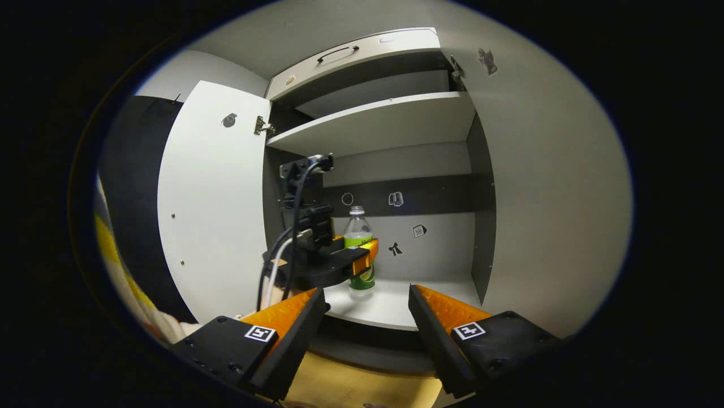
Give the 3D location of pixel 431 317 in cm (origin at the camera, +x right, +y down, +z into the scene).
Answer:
(4.2, 7.6, 8.6)

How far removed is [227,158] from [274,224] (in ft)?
0.743

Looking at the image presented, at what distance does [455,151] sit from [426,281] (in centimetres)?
42.9

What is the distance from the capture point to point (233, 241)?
0.316 m

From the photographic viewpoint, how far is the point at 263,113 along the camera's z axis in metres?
0.369

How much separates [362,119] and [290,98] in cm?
26.6

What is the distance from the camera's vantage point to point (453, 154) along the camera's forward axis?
1.468 feet

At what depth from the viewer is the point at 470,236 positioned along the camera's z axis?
44.7 centimetres

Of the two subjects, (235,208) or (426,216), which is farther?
(426,216)

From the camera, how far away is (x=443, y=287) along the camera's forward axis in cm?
41.1

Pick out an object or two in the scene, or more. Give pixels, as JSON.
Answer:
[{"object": "bottle", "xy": [358, 233]}]

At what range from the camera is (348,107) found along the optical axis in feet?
1.685

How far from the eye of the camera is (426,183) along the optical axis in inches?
19.22

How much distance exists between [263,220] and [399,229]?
381 millimetres

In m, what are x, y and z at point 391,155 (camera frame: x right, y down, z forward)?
(0.085, -0.181, 0.523)

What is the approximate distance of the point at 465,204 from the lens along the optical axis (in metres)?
0.448

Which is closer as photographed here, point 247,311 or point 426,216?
point 247,311

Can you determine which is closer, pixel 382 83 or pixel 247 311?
pixel 247 311
